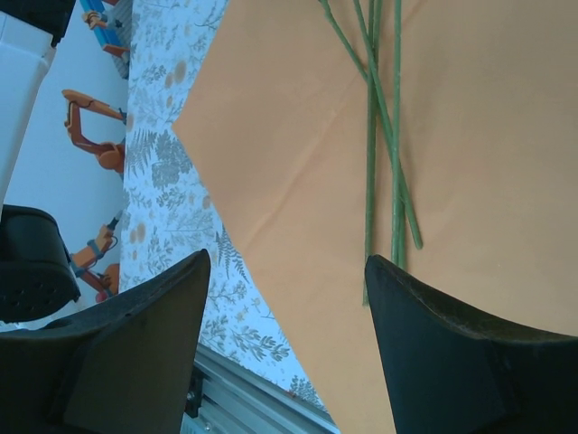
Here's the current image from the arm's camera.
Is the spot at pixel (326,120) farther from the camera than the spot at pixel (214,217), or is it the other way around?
The spot at pixel (214,217).
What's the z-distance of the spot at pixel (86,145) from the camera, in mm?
763 mm.
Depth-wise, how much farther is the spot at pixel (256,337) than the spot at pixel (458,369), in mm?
369 mm.
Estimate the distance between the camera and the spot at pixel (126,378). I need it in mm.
76 mm.
